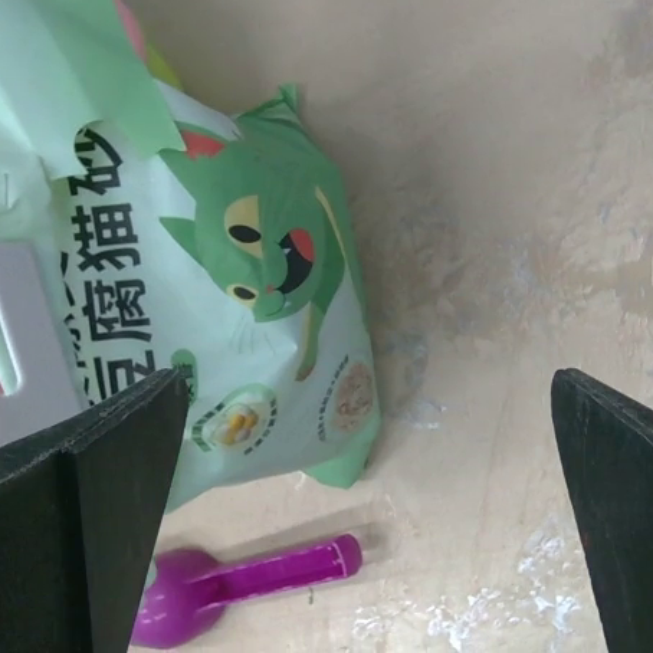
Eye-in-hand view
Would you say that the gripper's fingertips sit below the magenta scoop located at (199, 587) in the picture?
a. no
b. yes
a. no
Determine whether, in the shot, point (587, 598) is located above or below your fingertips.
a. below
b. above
a. below
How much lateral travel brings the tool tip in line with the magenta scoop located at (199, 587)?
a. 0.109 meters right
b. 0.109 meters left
b. 0.109 meters left
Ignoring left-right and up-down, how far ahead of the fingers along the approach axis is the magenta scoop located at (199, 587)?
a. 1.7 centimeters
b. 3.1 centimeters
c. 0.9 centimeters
b. 3.1 centimeters
